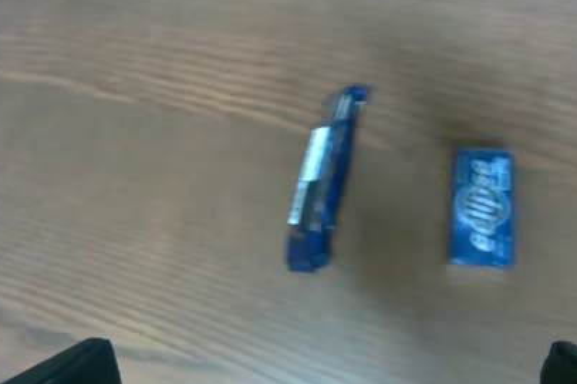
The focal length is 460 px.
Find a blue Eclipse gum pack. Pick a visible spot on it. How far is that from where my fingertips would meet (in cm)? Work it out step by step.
Where the fingertips would meet: pixel (319, 365), depth ≈ 9.5 cm
Blue Eclipse gum pack: pixel (483, 165), depth ≈ 31.3 cm
Forward = object depth - fingertip depth = 31.3 - 9.5 = 21.8 cm
Right of the fingertips ≈ 10.9 cm
Down from the fingertips ≈ -5.9 cm
Total distance = √(forward² + right² + down²) = √(21.8² + 10.9² + (-5.9)²) = 25.1 cm
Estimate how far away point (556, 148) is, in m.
0.335
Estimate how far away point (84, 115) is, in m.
0.395
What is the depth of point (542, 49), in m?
0.362
